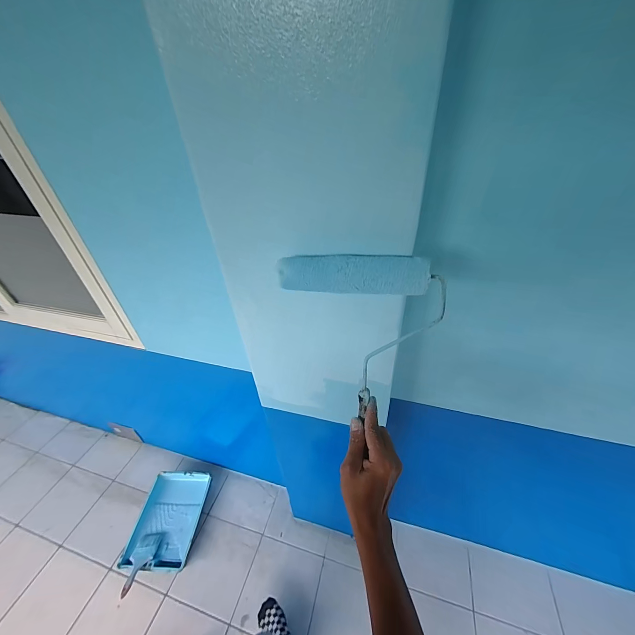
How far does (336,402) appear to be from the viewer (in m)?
0.72

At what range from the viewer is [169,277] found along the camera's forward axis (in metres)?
1.05

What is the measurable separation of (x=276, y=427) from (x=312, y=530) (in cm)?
49.7

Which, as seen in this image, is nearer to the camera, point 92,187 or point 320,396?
point 320,396

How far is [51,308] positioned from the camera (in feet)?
3.96

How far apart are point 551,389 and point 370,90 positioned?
83.7 centimetres

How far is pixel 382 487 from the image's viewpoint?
0.36m

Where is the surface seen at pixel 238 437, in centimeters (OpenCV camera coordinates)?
(-45.4, 68.8, 163.2)

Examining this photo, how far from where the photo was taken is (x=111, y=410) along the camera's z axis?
5.880 ft

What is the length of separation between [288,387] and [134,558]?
46.87 inches

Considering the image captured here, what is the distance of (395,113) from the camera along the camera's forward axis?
18.81 inches

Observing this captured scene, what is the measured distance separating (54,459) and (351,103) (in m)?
2.34

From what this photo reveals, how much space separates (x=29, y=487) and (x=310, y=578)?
1.60 m

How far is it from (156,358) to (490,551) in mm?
2025

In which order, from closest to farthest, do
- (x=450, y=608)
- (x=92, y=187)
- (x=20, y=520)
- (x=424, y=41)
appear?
(x=424, y=41), (x=92, y=187), (x=450, y=608), (x=20, y=520)

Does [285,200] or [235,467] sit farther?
[235,467]

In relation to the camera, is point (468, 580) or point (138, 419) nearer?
point (468, 580)

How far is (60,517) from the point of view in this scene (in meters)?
1.44

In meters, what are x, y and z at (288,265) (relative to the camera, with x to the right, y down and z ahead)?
(-0.046, -0.083, 0.455)

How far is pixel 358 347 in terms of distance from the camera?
599 millimetres

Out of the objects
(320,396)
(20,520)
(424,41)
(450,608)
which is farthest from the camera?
(20,520)

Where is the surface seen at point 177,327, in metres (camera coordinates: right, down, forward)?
(-0.553, 0.040, 1.119)

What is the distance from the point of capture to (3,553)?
133.2cm
